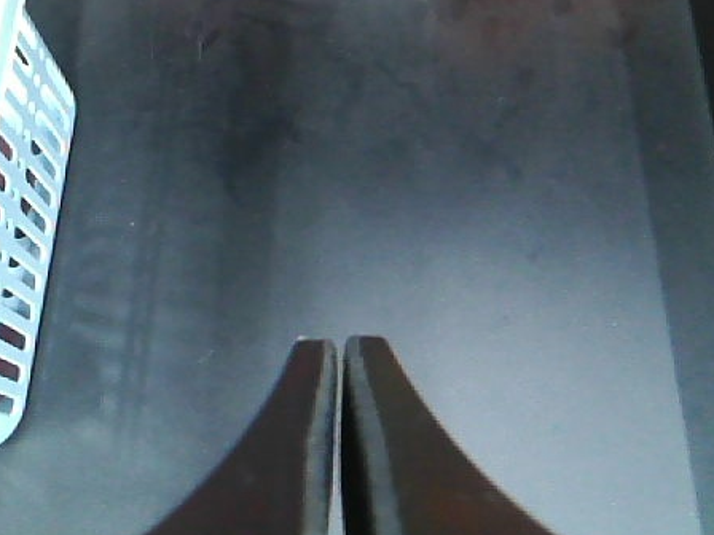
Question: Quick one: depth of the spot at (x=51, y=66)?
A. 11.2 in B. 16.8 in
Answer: B

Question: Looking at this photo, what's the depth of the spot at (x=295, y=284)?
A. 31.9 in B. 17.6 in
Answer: B

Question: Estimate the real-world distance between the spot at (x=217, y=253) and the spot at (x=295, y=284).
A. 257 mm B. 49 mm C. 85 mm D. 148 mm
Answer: B

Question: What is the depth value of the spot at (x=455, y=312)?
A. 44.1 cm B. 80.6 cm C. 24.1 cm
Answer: A

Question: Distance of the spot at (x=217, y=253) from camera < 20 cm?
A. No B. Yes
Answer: A

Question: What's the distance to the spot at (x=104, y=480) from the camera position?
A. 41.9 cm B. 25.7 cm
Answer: A

